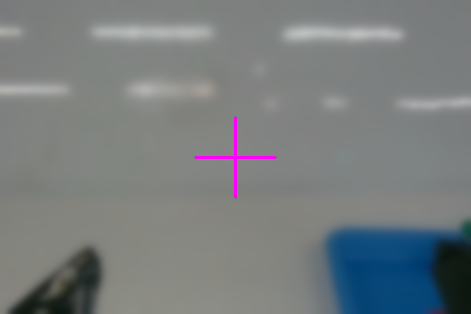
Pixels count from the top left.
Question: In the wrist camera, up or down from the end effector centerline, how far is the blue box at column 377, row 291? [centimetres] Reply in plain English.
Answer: That's 27.4cm down, gripper frame.

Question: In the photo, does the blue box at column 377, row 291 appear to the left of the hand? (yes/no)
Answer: no

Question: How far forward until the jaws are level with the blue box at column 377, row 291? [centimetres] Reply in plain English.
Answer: The blue box at column 377, row 291: 24.0cm.

